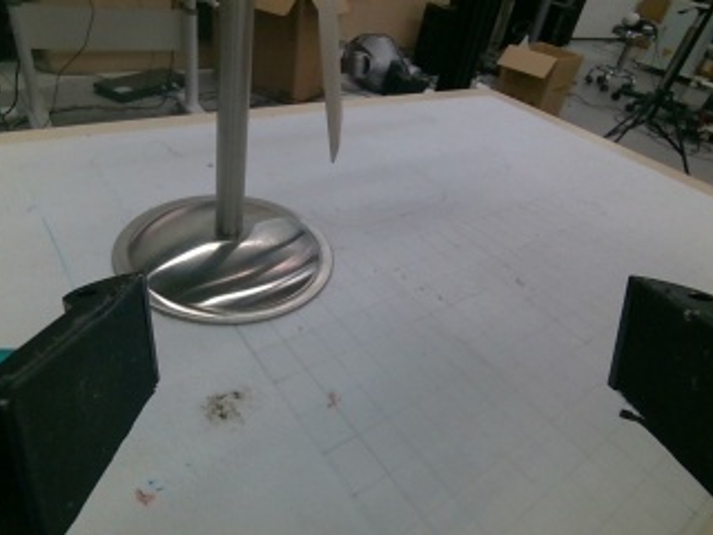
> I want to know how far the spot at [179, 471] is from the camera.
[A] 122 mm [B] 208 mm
B
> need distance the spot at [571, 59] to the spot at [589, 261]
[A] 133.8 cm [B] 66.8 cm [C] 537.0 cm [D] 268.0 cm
D
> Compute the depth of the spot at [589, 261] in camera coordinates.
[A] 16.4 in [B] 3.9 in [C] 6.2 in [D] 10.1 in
A
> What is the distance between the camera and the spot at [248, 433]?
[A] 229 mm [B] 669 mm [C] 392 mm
A
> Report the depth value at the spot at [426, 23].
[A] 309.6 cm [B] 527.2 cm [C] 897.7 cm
A
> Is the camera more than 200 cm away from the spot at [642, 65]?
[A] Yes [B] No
A
